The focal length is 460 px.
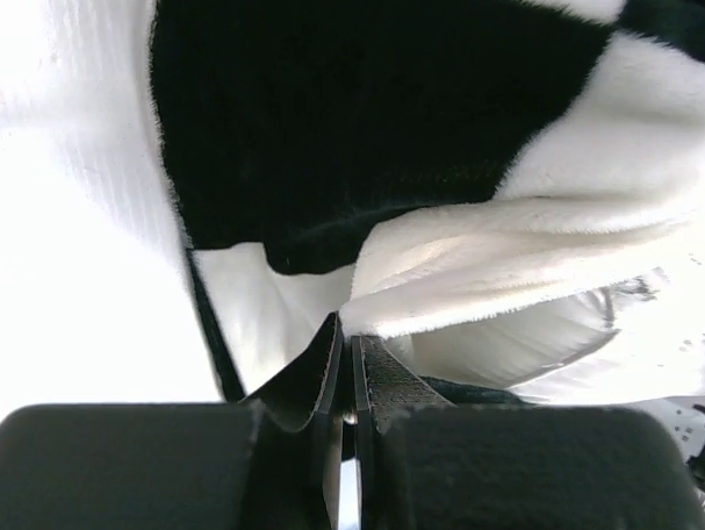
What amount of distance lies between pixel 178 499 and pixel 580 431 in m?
0.028

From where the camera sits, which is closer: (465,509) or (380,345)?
(465,509)

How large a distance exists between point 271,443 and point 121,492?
12 millimetres

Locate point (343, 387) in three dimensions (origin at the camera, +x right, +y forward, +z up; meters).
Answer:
(-0.002, 0.085, -0.023)

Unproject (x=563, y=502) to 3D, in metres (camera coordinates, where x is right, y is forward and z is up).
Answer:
(0.014, 0.029, -0.015)

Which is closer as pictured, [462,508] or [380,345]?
[462,508]

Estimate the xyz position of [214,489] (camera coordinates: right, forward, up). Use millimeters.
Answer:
(-9, 30, -15)

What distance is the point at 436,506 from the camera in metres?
0.029

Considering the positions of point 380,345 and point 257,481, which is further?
point 380,345

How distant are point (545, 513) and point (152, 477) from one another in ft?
0.085

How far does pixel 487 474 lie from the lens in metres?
0.030

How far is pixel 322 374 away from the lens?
0.092 metres

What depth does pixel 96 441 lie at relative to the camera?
0.104 ft

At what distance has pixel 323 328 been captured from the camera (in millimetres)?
123

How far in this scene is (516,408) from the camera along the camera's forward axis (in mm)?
33

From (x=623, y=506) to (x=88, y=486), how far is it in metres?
0.035

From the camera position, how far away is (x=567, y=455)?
1.22 inches

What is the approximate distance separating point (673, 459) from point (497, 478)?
0.52 inches

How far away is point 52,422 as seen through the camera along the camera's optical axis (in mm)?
32

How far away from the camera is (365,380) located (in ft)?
0.289
